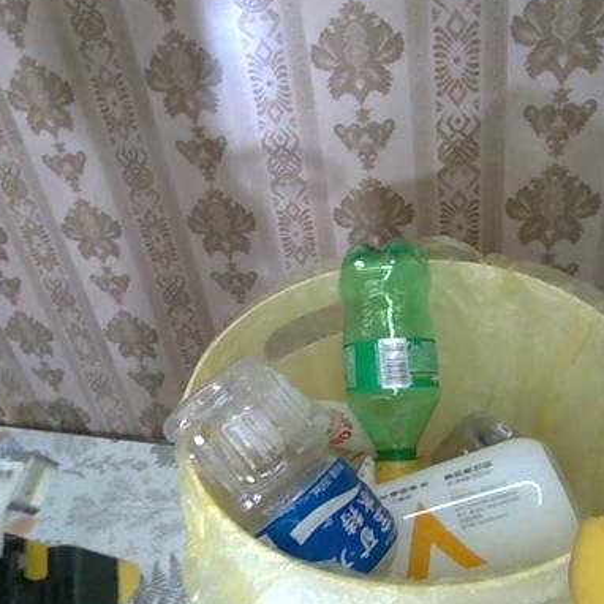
### Two claims: the green bottle at (391,369) is to the left of the white bottle at (486,511), or the green bottle at (391,369) is to the right of the white bottle at (486,511), from the camera's view. Which direction appears in the false claim: right or left?
Right

### Is there more horizontal room between the white bottle at (486,511) and the right edge of the photo than between it and the left edge?
No

### From the point of view of a person staring straight into this camera, is the bin at (532,356) toward their right or left?
Left

